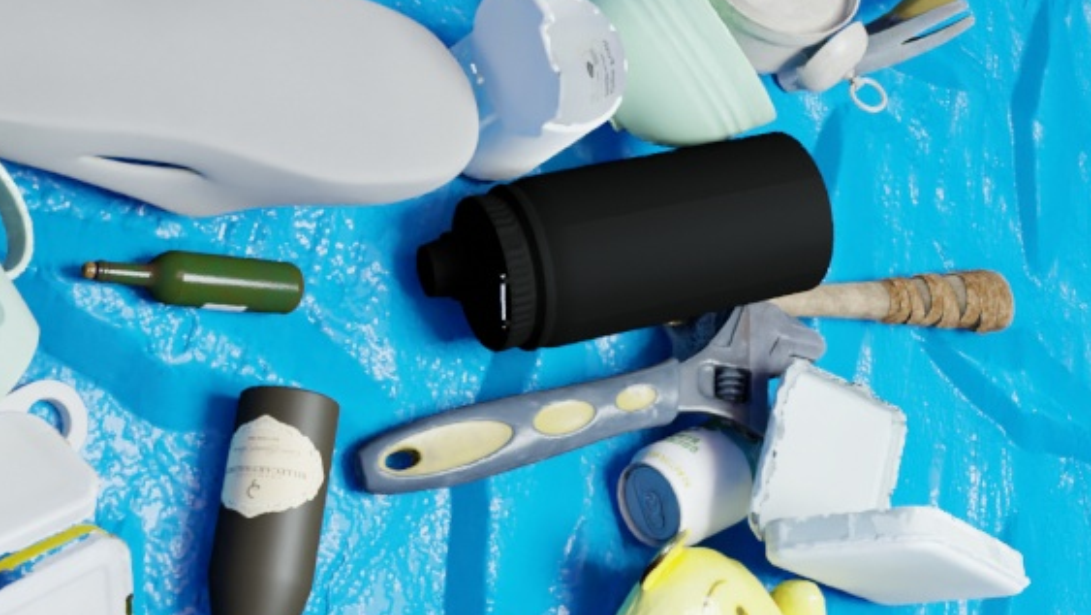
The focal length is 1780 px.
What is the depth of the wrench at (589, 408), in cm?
88.9
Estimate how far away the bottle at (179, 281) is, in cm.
79.1
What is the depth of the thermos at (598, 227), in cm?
89.6
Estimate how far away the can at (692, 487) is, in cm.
94.3
